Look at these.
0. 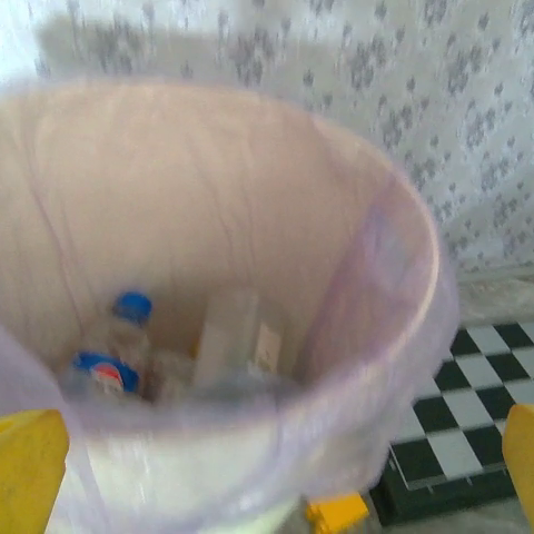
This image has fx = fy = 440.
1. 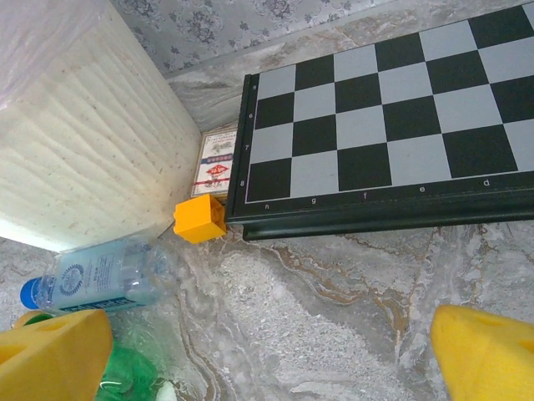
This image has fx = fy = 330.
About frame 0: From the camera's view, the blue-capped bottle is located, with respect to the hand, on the left.
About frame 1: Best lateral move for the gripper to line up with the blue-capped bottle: left.
